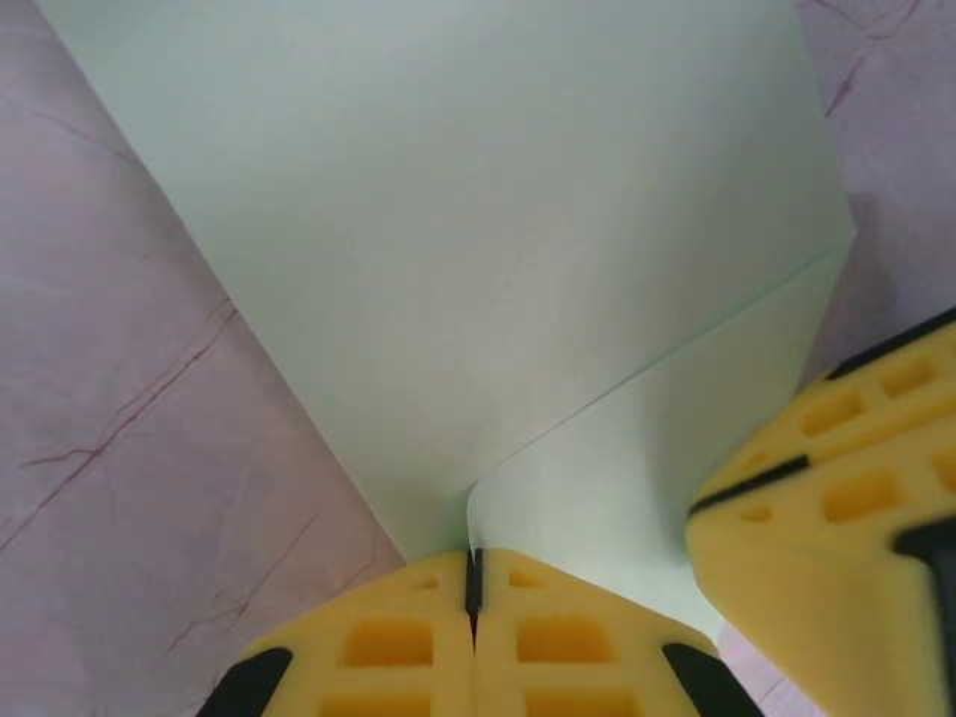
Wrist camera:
<question>How far off is the pale green paper @ (466, 212) from the fingertips in each gripper direction? Roughly is fine.</question>
<answer>0.00 m to the left; 0.06 m up; 0.01 m forward</answer>
